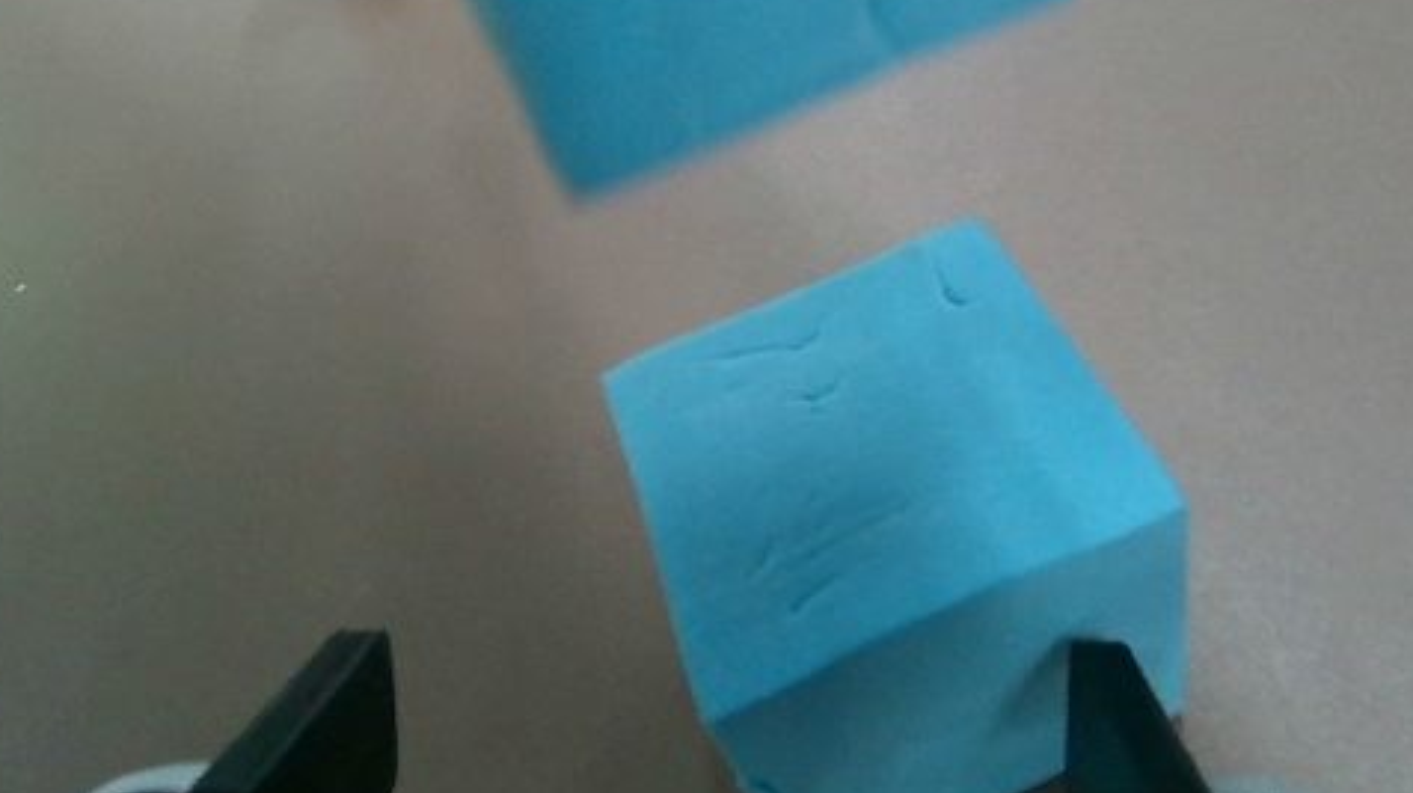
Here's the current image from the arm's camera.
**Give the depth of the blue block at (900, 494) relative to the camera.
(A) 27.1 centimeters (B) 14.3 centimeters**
(B)

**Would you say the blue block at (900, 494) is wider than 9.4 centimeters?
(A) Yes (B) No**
(B)

